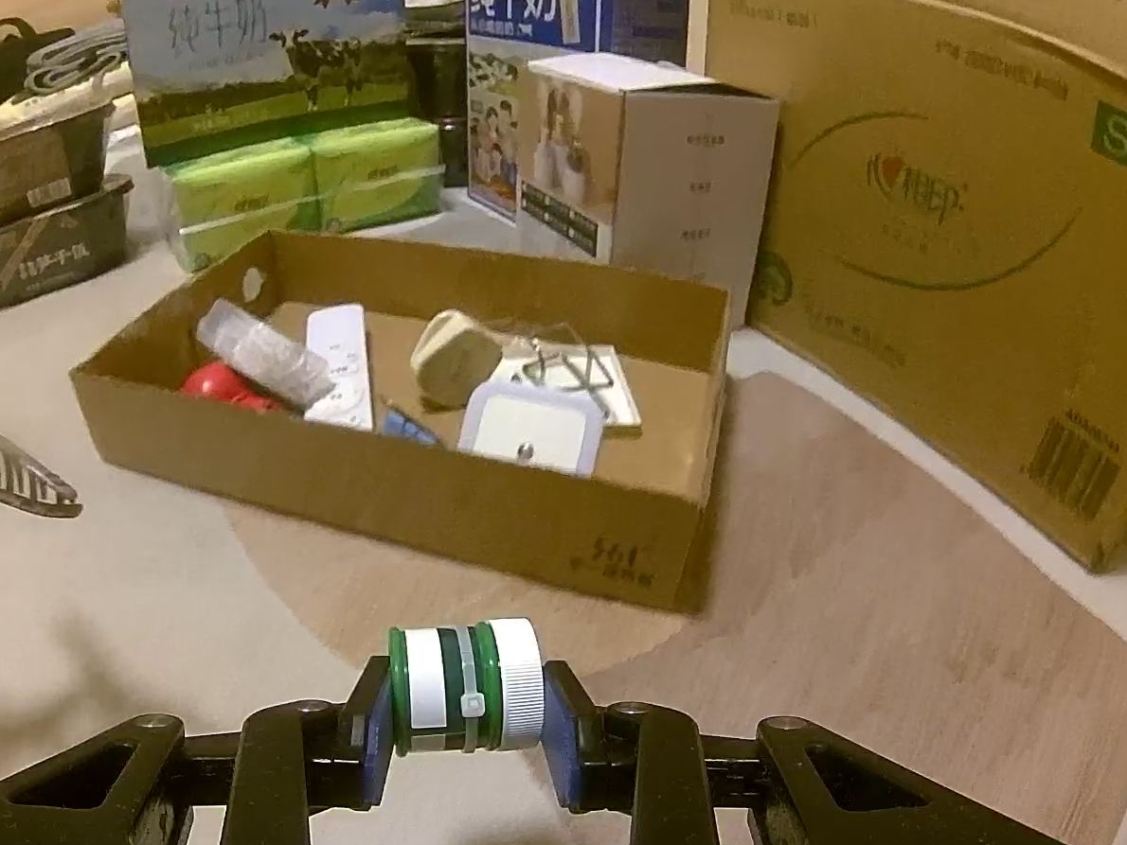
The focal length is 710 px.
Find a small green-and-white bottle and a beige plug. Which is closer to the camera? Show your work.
Small green-and-white bottle: pixel (467, 686), depth ~ 12.9 cm
Beige plug: pixel (456, 358), depth ~ 39.1 cm
Compare the depths: 12.9 < 39.1
Answer: small green-and-white bottle
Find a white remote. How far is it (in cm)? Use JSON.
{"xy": [338, 363], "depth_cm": 41.7}
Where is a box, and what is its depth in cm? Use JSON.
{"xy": [395, 486], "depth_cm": 30.3}
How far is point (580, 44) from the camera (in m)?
0.462
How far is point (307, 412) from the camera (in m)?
0.393
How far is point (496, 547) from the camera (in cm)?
30.8
